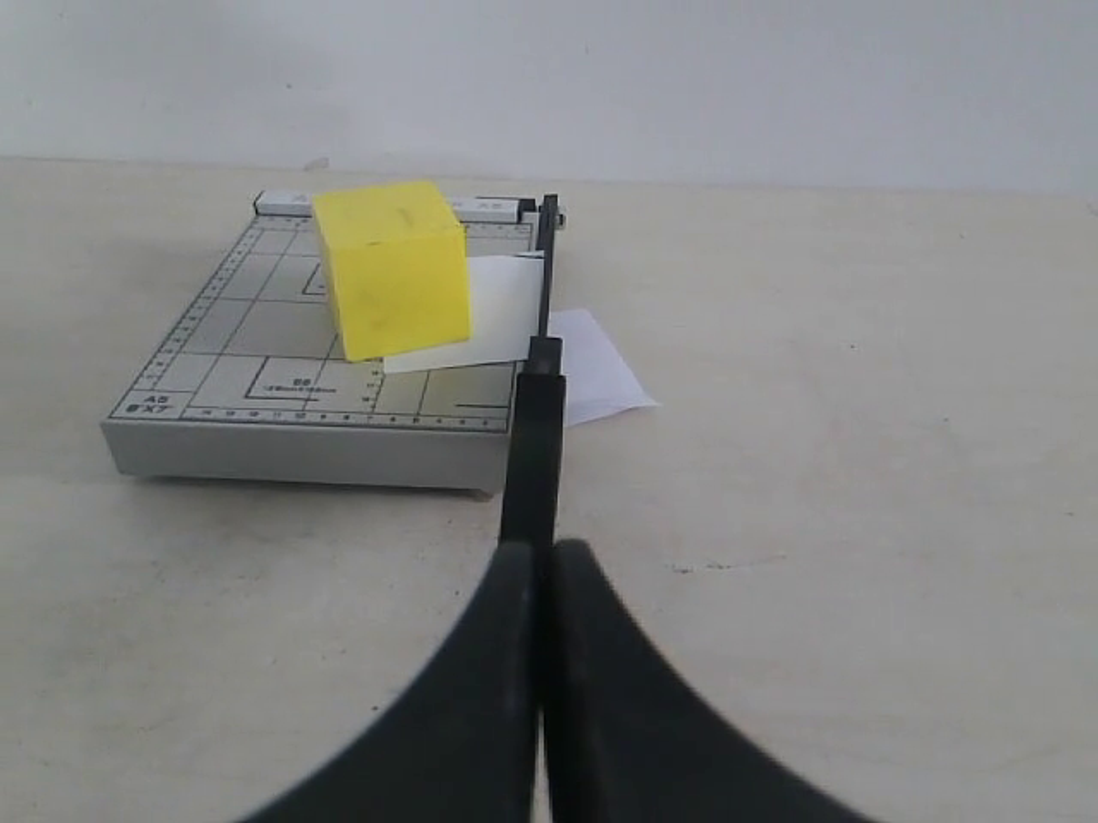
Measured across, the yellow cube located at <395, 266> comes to 2.5 inches.
